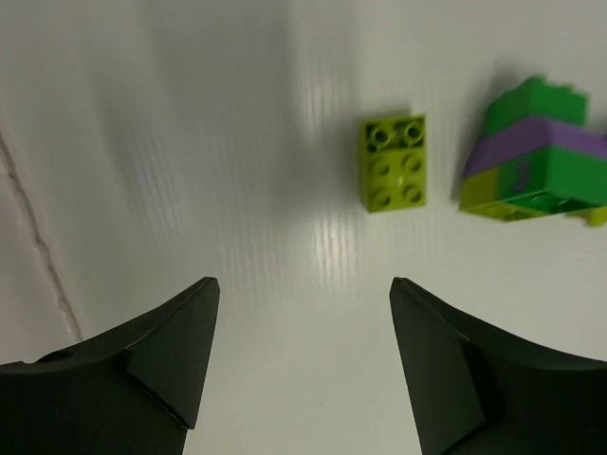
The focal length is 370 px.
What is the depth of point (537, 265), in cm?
23.5
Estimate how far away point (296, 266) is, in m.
0.22
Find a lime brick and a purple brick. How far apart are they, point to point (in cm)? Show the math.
Lime brick: at (391, 142), depth: about 18.5 cm
Purple brick: at (529, 135), depth: about 16.4 cm
Offset in the image plane: about 5.7 cm
Depth offset = 18.5 - 16.4 = 2.1 cm
Straight-line distance = sqrt(offset in the image plane^2 + depth offset^2) = sqrt(5.7^2 + 2.1^2) = 6.1 cm
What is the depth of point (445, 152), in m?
0.20
